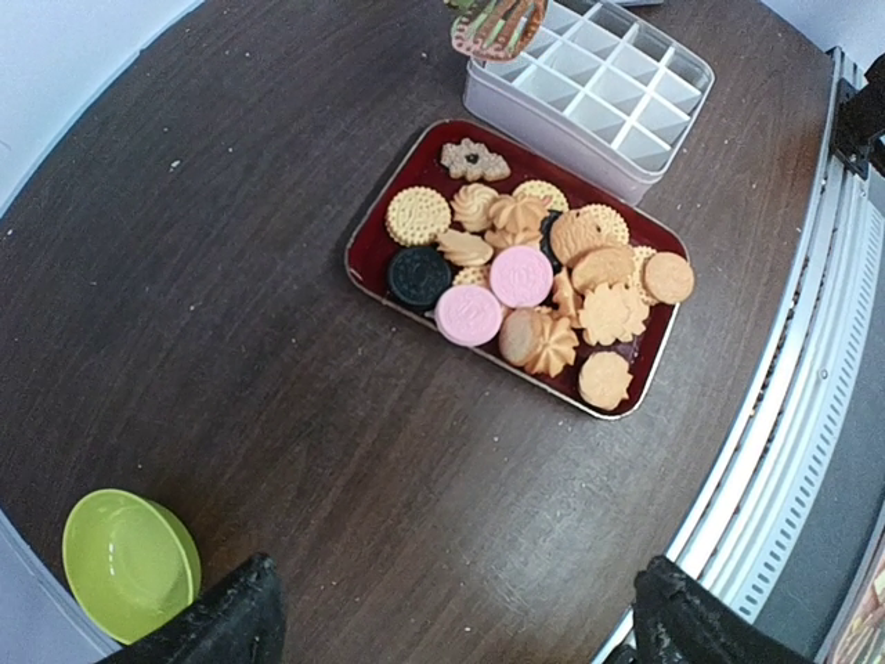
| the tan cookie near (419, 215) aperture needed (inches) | 2 |
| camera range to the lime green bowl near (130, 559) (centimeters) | 27 |
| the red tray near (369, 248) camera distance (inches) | 13 |
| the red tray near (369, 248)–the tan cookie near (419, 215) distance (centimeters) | 4 |
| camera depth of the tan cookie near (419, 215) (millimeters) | 335 |
